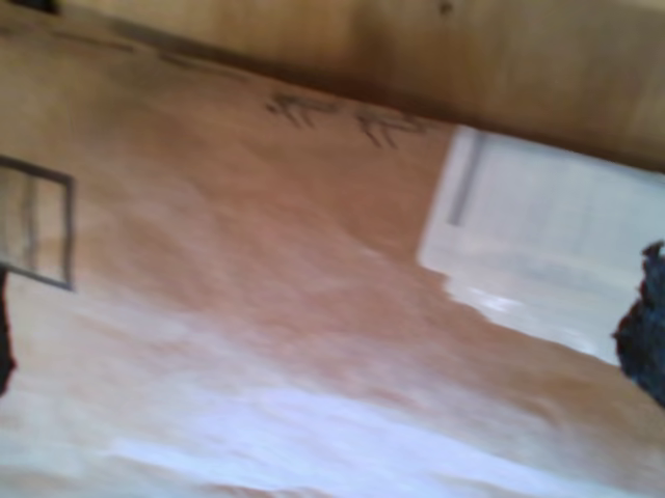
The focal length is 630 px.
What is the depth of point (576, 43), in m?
0.21
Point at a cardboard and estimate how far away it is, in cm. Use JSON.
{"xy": [261, 312], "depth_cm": 17.4}
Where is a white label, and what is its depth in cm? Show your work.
Pixel: (540, 229)
Edges: (512, 327), (571, 153)
Apparent size = sqrt((571 - 512)**2 + (327 - 153)**2) = 184 px
Actual size ~ 4.3 cm
Distance from the camera = focal length * actual size / apparent size = 630 * 4.3 / 184 = 14.7 cm
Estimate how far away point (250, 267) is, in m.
0.17
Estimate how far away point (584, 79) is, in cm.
21.7
